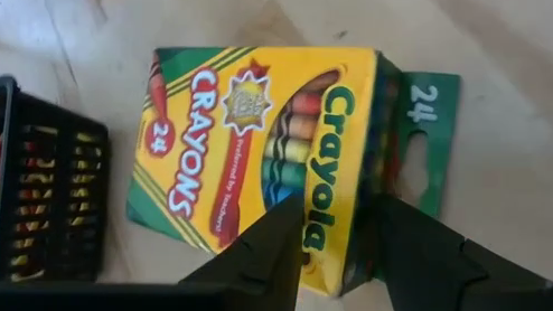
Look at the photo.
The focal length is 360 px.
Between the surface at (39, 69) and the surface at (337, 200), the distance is 24.7 centimetres.
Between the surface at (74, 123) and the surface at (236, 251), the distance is 14.7 centimetres.
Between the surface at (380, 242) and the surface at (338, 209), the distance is 1.4 centimetres.
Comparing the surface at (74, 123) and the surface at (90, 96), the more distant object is the surface at (90, 96).
